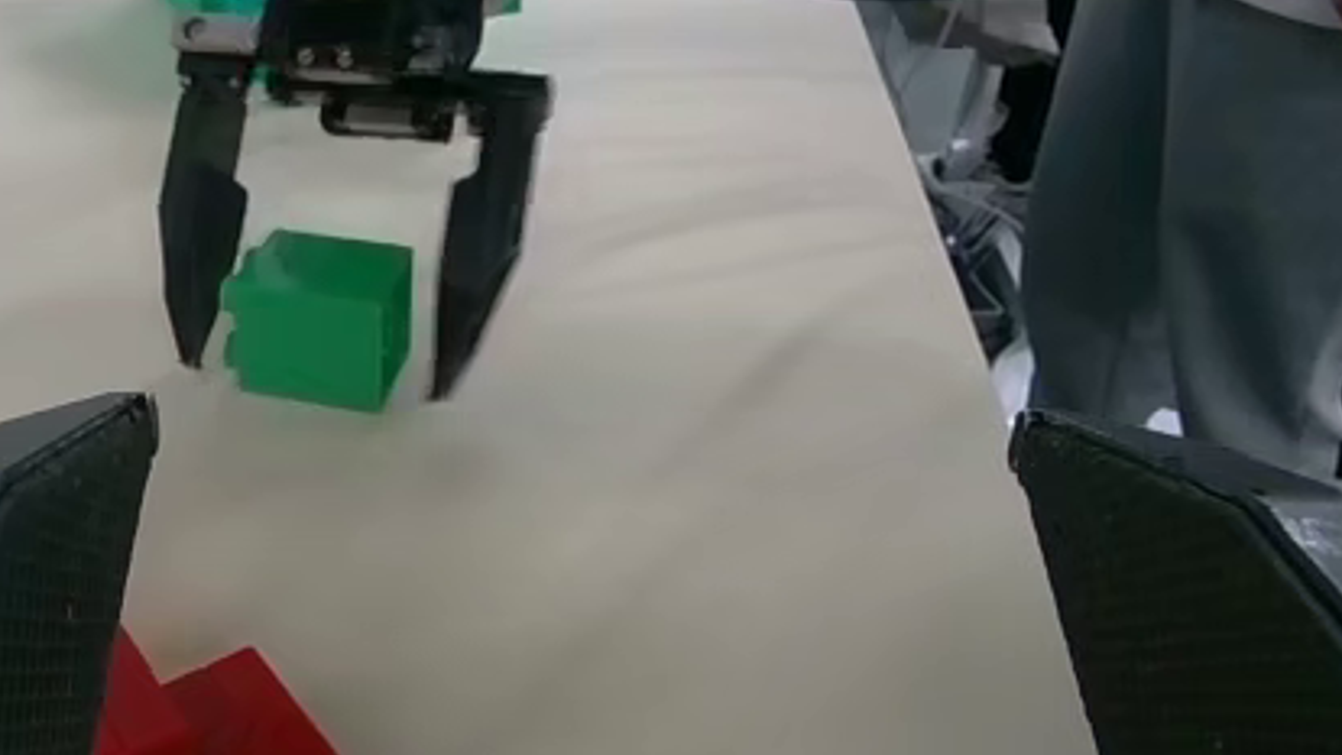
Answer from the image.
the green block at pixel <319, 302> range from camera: 11 in
